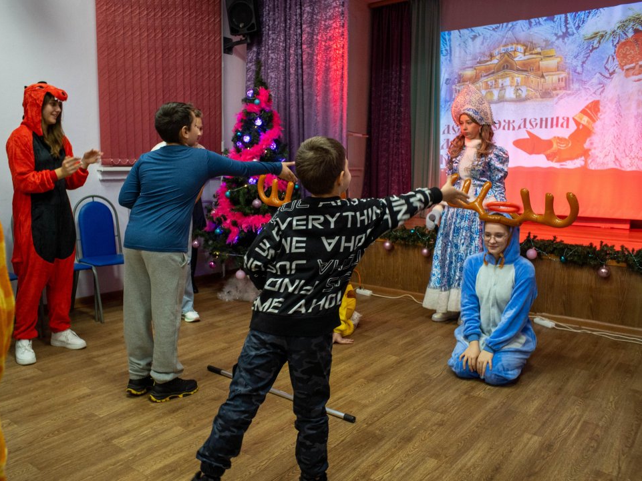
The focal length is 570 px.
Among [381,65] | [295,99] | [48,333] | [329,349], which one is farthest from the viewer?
[381,65]

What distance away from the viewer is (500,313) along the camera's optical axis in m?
3.30

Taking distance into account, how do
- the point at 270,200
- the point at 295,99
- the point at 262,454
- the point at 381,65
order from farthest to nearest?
the point at 381,65 > the point at 295,99 > the point at 270,200 > the point at 262,454

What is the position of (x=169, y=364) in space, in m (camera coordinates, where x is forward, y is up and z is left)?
(2.80, -0.61, 0.75)

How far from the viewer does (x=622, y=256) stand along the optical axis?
162 inches

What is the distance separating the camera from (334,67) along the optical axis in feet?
18.0

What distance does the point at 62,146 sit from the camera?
3.59 meters

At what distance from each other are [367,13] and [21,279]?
4980 mm

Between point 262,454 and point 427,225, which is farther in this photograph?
point 427,225

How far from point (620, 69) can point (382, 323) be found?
3.53 metres

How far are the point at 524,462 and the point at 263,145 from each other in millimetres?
3504

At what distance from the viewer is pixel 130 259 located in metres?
2.69

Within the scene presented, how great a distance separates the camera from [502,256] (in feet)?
10.8

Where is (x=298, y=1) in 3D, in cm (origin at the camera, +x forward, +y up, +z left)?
(557, 234, 22)

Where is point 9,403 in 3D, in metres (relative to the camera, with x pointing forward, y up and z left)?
(2.77, -0.81, 1.54)

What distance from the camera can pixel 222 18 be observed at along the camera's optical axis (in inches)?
223

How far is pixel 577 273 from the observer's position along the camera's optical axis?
14.1 feet

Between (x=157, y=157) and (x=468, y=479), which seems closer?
(x=468, y=479)

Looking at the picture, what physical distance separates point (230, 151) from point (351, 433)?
3.40 m

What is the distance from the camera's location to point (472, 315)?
131 inches

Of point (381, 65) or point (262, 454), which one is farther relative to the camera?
point (381, 65)

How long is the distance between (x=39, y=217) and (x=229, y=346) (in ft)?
4.72

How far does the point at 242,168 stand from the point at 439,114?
14.1ft
